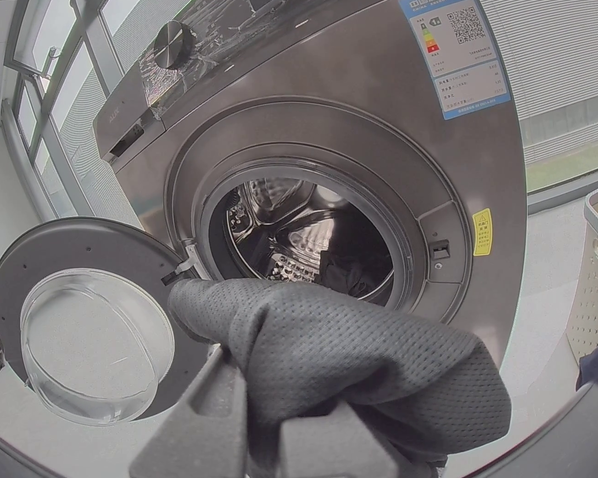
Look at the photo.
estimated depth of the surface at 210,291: 8.7cm
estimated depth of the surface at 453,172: 20.2cm
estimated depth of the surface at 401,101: 18.1cm
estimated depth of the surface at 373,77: 17.6cm
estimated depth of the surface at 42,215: 216.6cm
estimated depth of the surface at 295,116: 22.1cm
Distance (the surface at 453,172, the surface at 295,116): 16.2cm
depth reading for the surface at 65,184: 174.0cm
